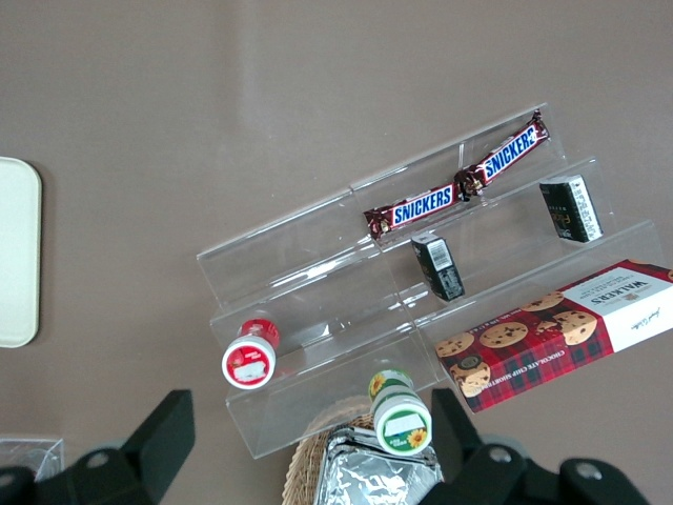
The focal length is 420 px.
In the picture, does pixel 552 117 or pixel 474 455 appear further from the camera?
pixel 552 117

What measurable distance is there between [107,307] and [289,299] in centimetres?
24.7

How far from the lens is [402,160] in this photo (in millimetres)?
574

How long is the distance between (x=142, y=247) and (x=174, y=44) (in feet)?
0.87

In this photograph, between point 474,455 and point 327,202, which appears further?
point 327,202

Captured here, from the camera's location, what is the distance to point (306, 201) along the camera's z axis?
0.57 m

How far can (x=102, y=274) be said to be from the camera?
0.57 meters

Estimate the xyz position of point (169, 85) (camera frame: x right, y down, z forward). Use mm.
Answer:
(-224, -212, 542)

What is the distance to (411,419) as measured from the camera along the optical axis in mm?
341

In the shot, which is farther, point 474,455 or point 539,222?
point 539,222

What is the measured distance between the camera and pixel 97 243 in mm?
561

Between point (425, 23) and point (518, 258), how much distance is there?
0.34m

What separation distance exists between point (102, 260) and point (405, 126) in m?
0.45

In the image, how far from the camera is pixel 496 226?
60.0cm

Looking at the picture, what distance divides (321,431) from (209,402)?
6.97 inches

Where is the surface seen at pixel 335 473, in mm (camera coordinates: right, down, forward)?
(-9, 285, 532)

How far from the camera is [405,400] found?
0.34 m

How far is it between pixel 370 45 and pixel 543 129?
0.809 ft

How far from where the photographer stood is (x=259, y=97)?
0.55 meters

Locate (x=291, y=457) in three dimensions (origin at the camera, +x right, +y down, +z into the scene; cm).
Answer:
(-7.5, 30.6, 61.7)

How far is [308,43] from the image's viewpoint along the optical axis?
54.4 cm
